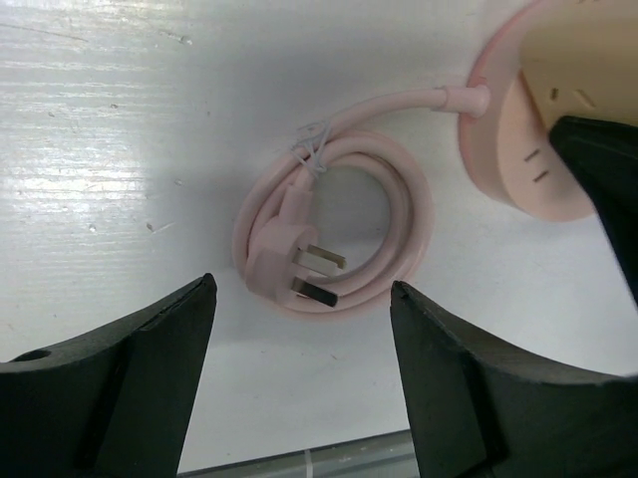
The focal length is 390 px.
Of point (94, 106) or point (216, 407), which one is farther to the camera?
point (216, 407)

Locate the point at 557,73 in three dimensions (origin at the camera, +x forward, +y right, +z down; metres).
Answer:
(0.128, 0.079, -0.056)

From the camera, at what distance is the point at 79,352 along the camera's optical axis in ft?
0.25

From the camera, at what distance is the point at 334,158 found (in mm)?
169

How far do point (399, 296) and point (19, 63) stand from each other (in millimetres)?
155

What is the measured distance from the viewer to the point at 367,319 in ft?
0.73

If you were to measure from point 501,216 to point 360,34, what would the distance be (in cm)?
12.5

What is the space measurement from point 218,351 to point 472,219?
153 mm

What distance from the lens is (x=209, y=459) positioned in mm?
239

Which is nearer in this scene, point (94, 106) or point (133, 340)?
point (133, 340)

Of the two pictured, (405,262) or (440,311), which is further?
(405,262)

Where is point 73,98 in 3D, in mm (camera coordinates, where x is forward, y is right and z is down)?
(143, -90, -53)

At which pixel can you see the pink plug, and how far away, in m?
(284, 272), 0.155 m

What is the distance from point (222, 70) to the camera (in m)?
0.15

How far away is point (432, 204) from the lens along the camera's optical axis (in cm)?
19.7

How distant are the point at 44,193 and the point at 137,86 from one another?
57mm

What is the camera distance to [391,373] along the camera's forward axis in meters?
0.25

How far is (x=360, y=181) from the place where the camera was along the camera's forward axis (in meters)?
0.19
